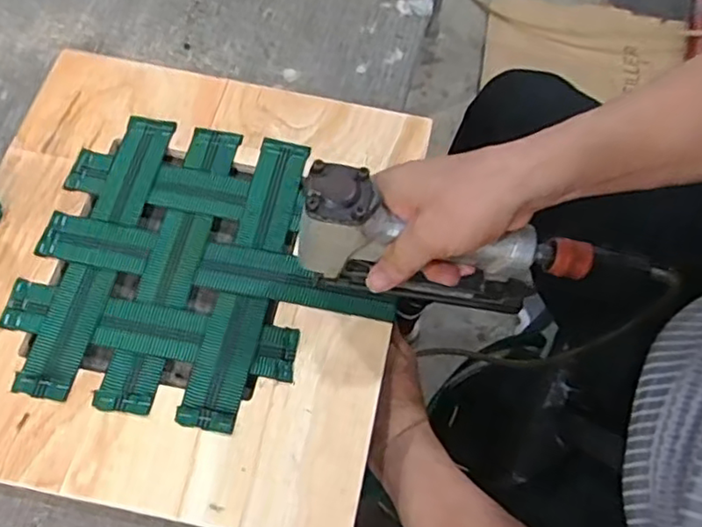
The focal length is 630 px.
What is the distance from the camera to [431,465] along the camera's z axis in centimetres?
50.8

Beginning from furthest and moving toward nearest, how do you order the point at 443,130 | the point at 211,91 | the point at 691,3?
the point at 691,3, the point at 443,130, the point at 211,91

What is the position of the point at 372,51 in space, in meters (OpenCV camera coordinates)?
(0.022, -0.229, 0.703)

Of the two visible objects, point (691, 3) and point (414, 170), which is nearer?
point (414, 170)

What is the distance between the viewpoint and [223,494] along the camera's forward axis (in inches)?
18.01

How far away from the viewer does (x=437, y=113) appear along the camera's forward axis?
1.355m

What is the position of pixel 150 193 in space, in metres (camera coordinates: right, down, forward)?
(-0.191, -0.066, 0.590)

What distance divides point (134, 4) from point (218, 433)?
510 millimetres

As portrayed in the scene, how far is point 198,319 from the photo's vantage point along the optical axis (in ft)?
1.739

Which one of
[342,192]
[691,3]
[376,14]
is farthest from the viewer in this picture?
[691,3]

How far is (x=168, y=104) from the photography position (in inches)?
25.08

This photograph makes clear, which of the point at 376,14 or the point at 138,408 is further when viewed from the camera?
the point at 376,14

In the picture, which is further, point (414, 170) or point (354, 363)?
point (354, 363)

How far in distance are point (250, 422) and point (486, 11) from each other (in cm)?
125.1

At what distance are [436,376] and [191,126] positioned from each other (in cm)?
68.4

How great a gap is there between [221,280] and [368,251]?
0.149 metres

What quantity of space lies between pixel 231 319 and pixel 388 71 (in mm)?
329

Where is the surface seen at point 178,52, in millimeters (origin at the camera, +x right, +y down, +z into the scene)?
(-190, -230, 690)

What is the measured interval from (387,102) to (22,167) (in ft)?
1.215

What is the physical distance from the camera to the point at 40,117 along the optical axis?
2.052 ft

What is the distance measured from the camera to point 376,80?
68.5 cm

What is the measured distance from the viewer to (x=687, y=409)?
0.381 meters

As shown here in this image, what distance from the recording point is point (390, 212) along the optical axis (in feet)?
1.492
